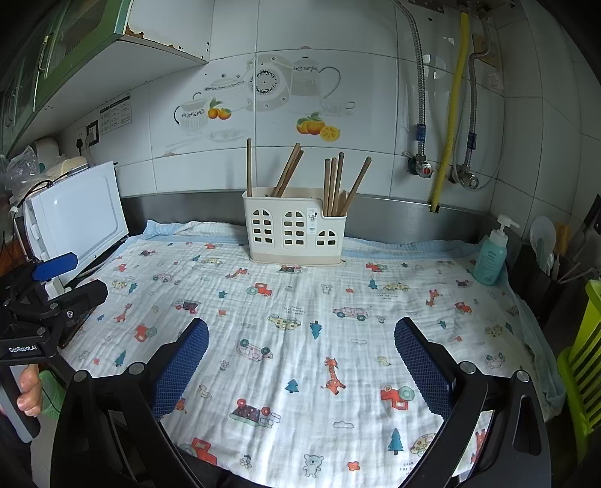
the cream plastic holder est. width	18.8 cm
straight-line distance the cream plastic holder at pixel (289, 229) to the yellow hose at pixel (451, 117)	44.3 cm
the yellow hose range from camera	36.0 cm
